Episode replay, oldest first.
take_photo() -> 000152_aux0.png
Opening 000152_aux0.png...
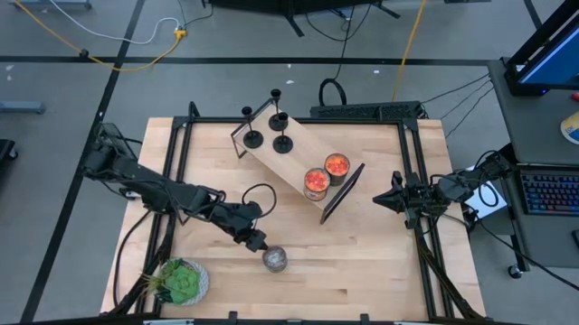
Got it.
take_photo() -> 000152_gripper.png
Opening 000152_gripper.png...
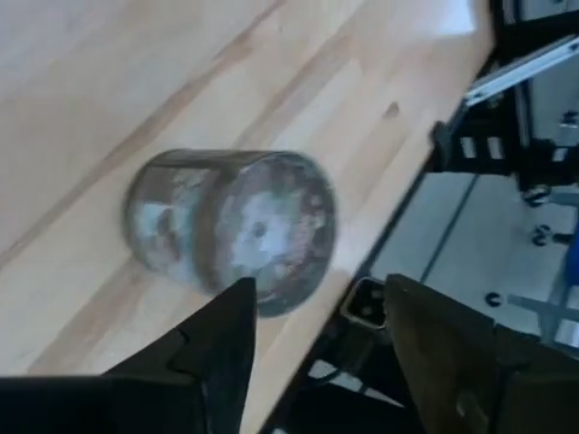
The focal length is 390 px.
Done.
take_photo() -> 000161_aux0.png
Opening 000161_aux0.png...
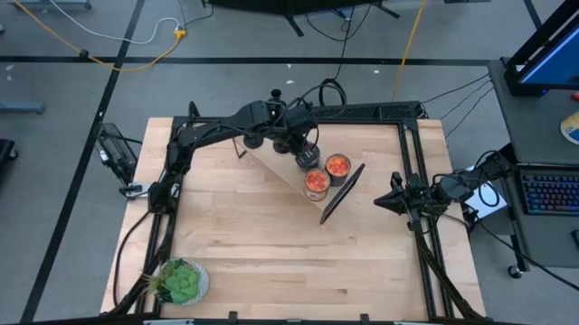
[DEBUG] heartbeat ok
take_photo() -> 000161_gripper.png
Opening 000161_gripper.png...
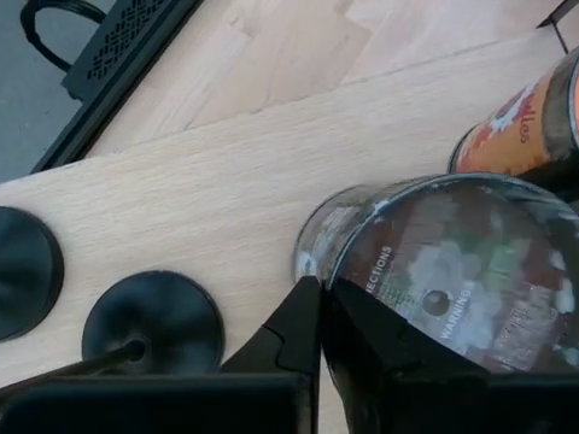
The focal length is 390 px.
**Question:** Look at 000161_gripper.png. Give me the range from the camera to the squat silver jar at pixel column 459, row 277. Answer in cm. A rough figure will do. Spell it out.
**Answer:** thirteen centimetres

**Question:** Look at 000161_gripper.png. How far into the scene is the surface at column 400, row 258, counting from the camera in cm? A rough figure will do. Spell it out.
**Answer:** thirteen centimetres

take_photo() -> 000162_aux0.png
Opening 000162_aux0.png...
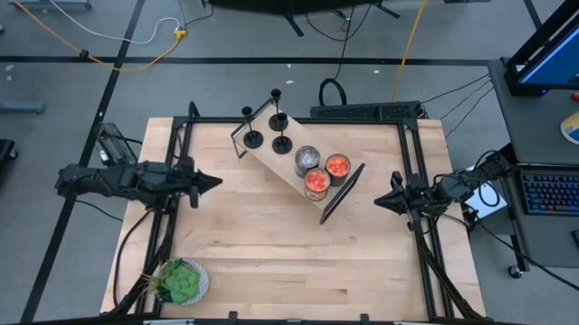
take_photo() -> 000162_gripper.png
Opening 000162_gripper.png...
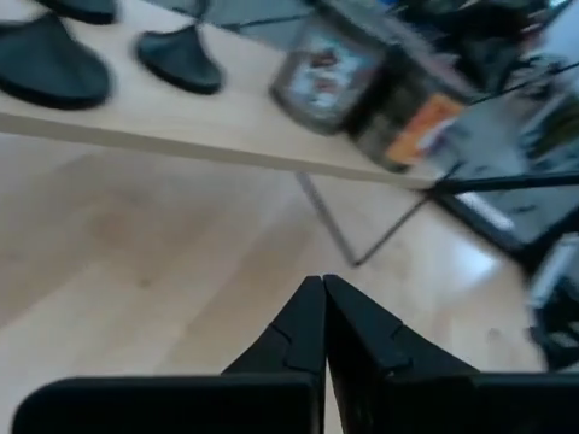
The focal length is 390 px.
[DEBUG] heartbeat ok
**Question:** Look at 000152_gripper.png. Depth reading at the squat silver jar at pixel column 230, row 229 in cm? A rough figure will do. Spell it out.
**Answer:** fifteen centimetres

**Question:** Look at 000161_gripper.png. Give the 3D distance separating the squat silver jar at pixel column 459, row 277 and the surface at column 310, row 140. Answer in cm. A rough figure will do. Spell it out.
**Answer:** sixteen centimetres

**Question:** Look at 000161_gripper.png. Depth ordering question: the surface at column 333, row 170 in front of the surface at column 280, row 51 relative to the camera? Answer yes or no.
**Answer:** yes

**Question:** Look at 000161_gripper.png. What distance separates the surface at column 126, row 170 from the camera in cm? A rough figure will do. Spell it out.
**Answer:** twenty-six centimetres

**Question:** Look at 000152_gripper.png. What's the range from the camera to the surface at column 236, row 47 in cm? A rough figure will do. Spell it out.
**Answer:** twenty-five centimetres

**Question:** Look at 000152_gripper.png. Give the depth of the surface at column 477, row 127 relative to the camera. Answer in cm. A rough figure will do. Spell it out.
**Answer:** sixty-five centimetres

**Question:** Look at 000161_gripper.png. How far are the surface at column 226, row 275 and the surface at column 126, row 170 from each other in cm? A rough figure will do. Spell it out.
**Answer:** ten centimetres

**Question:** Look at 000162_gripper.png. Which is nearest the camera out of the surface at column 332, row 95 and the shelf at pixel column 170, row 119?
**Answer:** the shelf at pixel column 170, row 119

